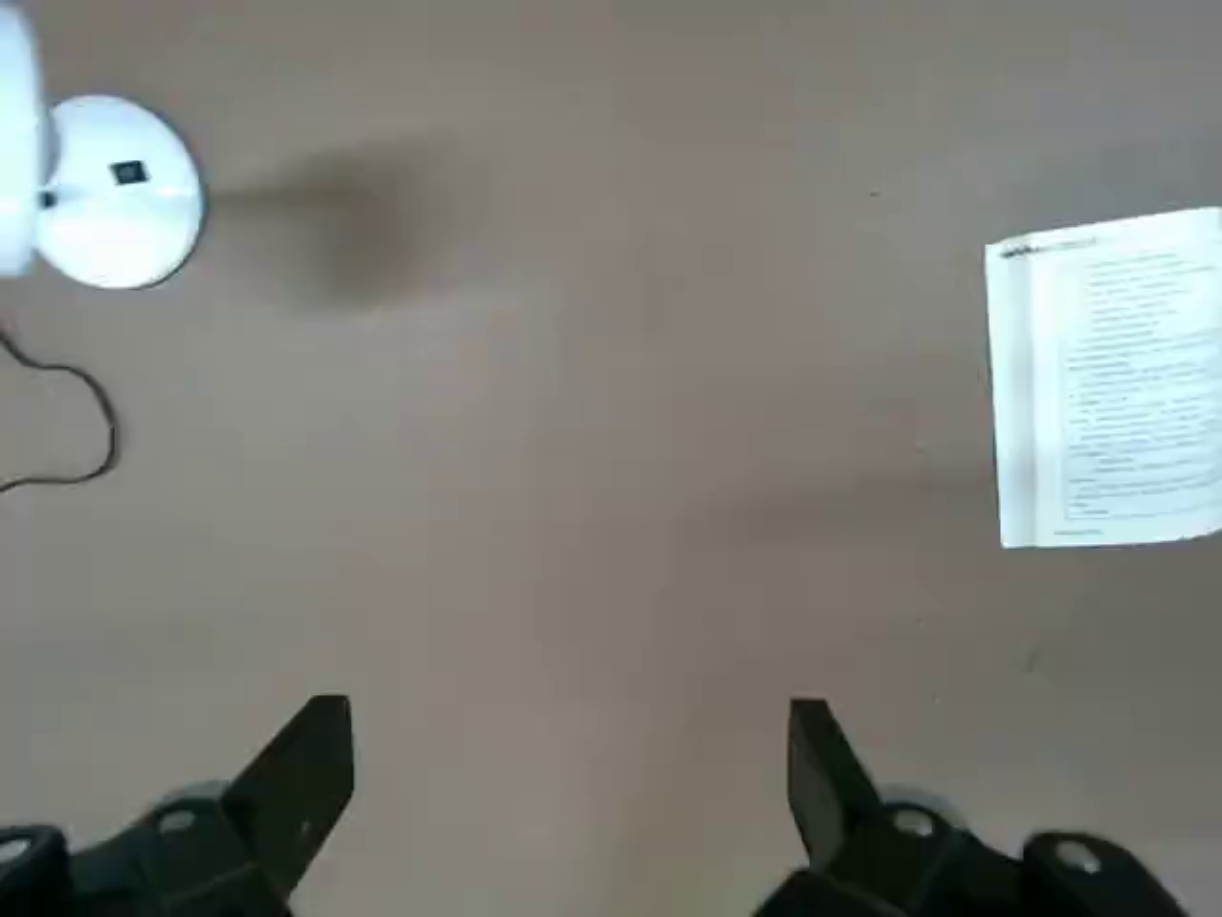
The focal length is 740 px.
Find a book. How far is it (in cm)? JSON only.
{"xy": [1104, 310], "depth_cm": 53.0}
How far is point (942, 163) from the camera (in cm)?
54.8
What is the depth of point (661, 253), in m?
0.563
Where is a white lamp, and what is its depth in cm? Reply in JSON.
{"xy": [100, 180], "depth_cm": 53.6}
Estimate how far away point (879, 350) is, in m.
0.571
